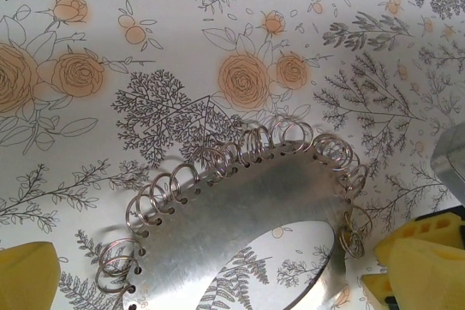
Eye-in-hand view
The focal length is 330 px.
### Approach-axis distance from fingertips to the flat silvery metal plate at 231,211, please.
~0.099 m

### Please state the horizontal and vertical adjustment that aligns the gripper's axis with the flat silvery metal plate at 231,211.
0.007 m right, then 0.063 m down

